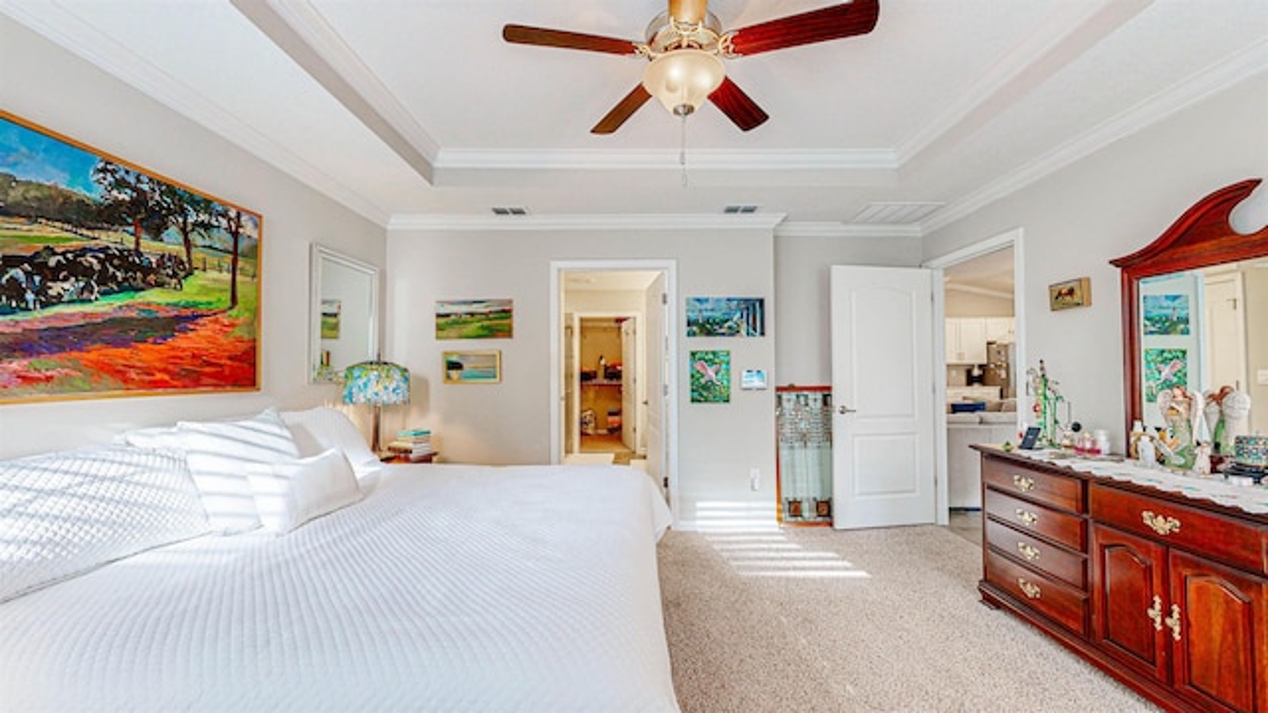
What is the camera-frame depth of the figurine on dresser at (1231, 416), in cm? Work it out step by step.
Edge pixels: (1224, 385), (1226, 454)
True size across the view ≈ 26.8 cm
Apparent size = √((1226 - 1224)² + (454 - 385)²) = 69 px
Focal length ≈ 500 px
Depth = focal length × true size / apparent size = 500 × 26.8 / 69 = 194.2 cm
